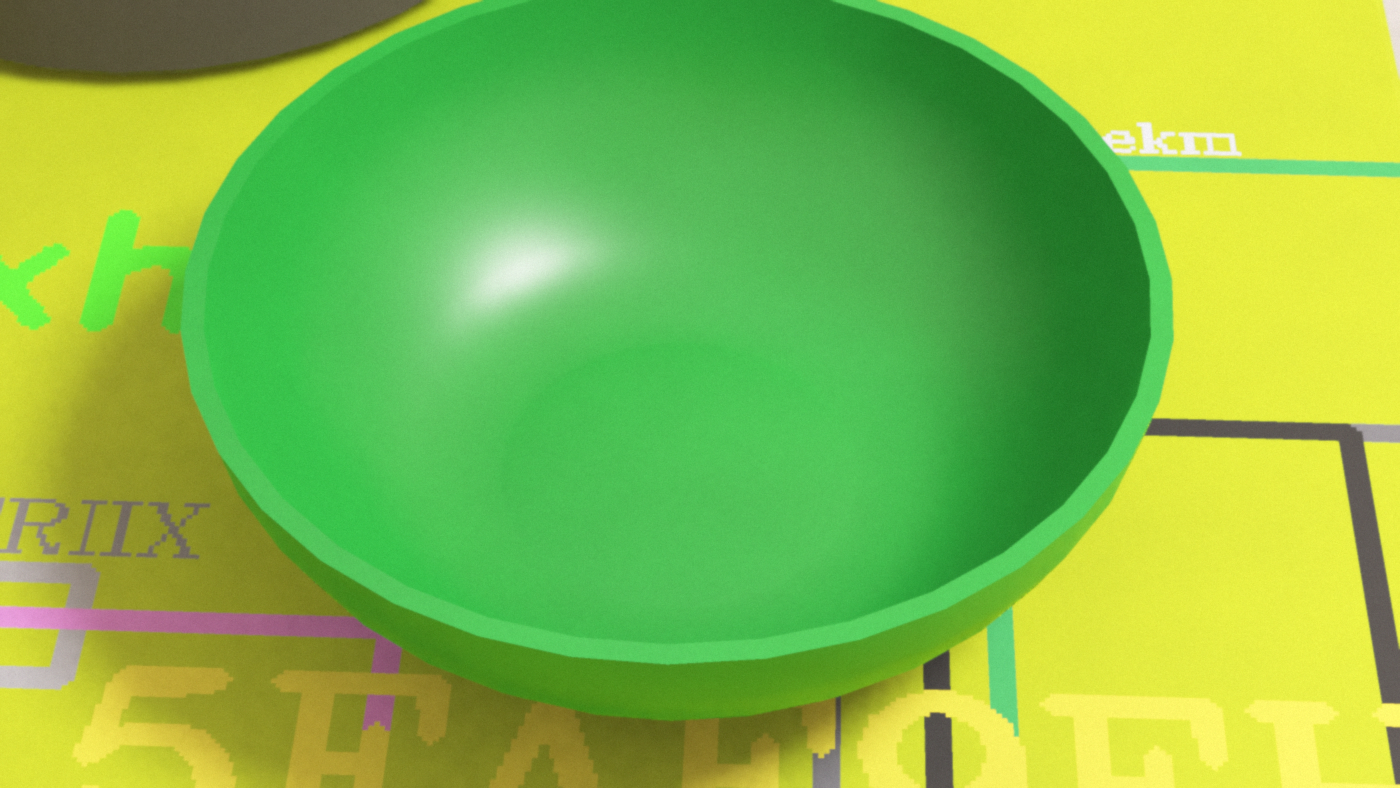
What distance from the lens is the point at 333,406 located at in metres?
0.393

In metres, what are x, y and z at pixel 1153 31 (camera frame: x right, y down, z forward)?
(0.077, -0.062, 0.474)

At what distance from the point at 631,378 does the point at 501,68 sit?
0.166 ft

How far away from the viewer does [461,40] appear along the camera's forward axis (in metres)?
0.410

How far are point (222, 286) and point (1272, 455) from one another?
0.503ft

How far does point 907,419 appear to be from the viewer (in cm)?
40.5

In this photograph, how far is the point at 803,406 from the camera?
408 millimetres

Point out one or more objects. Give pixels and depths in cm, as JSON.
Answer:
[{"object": "bowl", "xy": [677, 344], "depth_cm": 41.6}]

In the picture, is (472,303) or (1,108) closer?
(472,303)

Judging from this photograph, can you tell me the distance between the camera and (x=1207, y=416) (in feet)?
1.351

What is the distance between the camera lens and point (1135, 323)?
374 millimetres

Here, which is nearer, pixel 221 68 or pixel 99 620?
pixel 99 620

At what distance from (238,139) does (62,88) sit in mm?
33

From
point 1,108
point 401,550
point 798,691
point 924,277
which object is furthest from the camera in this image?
point 1,108

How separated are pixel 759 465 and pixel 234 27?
12.5 centimetres

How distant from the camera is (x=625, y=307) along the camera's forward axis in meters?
0.421

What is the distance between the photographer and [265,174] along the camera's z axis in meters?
0.389

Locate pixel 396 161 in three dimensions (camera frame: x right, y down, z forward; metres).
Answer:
(-0.045, -0.034, 0.410)
